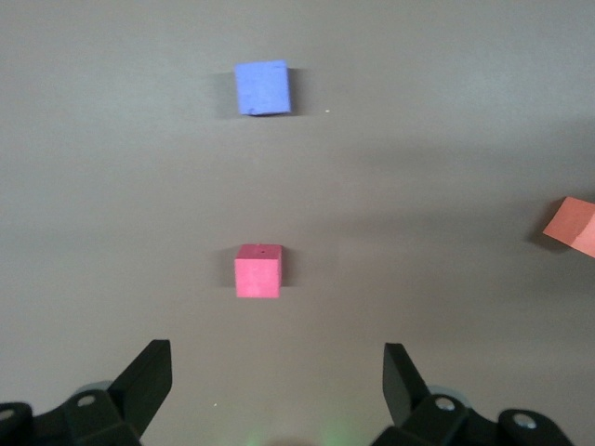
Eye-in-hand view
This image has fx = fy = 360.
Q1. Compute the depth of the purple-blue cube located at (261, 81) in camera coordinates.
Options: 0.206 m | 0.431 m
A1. 0.431 m

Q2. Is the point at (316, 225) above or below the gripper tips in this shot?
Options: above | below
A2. above

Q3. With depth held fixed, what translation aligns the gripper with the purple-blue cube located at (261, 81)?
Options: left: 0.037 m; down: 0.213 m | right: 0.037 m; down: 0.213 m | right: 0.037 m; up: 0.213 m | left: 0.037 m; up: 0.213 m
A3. left: 0.037 m; up: 0.213 m

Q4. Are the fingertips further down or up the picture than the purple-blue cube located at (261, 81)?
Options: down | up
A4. down

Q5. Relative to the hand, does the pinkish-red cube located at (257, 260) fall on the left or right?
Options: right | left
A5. left

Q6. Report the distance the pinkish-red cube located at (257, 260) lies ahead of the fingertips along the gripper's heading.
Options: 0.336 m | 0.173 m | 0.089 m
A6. 0.336 m

